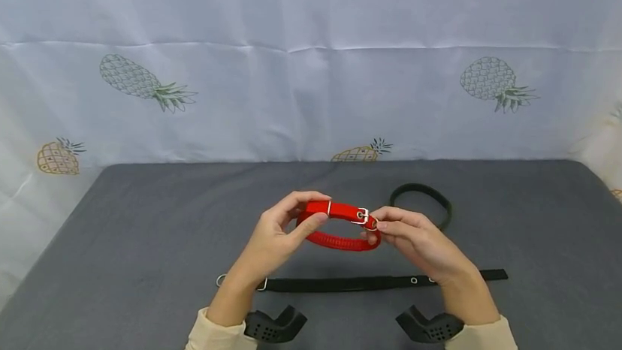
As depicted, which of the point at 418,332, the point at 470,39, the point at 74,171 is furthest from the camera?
the point at 74,171

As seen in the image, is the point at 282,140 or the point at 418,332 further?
the point at 282,140

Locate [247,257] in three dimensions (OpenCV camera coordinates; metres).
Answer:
(-0.067, 0.097, 0.384)

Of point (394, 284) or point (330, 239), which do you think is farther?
point (394, 284)

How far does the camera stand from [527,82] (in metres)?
0.577

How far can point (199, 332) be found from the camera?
1.214 feet

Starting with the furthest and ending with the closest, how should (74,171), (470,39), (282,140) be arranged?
(74,171), (282,140), (470,39)

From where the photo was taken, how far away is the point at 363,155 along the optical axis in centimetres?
71.1

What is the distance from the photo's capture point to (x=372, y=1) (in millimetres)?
468

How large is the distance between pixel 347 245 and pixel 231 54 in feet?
1.216

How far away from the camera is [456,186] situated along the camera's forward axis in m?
0.654

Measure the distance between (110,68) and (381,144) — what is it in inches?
19.74

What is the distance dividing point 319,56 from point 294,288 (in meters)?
0.396

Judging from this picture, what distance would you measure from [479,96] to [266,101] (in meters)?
0.385

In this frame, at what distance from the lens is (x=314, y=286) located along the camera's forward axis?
20.73 inches

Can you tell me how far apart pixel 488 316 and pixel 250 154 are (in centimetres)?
51.7

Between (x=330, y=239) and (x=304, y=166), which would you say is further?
(x=304, y=166)

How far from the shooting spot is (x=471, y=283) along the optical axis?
0.377 meters

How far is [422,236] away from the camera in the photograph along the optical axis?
15.25 inches

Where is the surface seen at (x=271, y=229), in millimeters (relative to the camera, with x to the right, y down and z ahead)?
(-43, 66, 389)

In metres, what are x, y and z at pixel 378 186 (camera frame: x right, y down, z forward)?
(0.131, 0.024, 0.669)

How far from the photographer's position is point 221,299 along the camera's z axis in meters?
0.377

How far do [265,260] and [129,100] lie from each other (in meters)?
0.438
